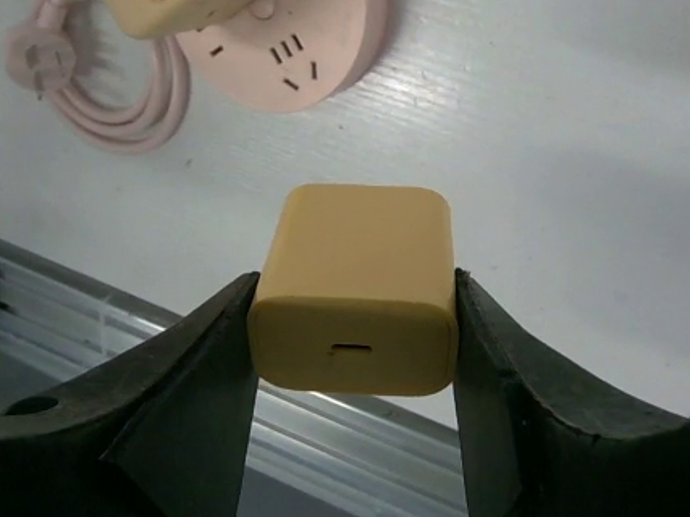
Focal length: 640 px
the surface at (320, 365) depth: 13.3 centimetres.
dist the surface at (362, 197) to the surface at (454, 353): 4.4 centimetres.
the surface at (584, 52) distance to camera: 25.8 centimetres.
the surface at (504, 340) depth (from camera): 10.0 centimetres.
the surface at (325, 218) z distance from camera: 14.3 centimetres.
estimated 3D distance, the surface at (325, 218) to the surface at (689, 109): 19.0 centimetres.
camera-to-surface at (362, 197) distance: 15.0 centimetres.
